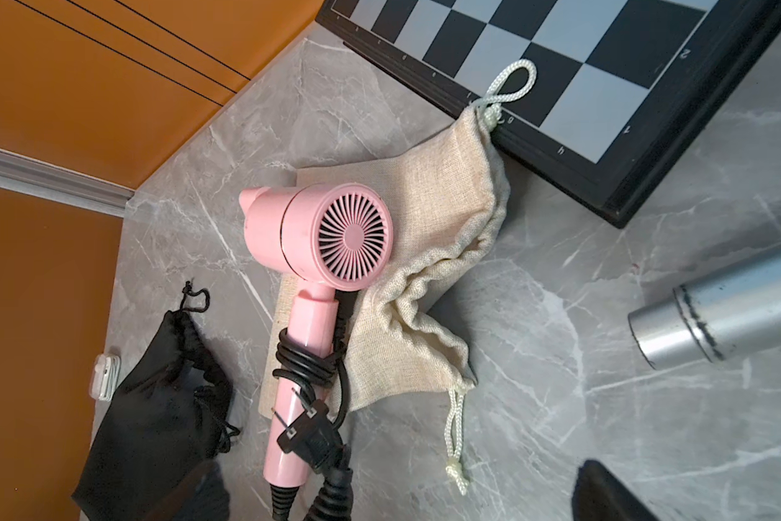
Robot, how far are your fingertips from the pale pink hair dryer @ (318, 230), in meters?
0.178
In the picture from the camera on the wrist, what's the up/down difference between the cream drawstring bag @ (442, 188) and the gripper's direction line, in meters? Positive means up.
0.002
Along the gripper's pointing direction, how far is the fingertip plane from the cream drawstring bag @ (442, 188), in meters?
0.183
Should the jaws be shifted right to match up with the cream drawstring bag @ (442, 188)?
Yes.
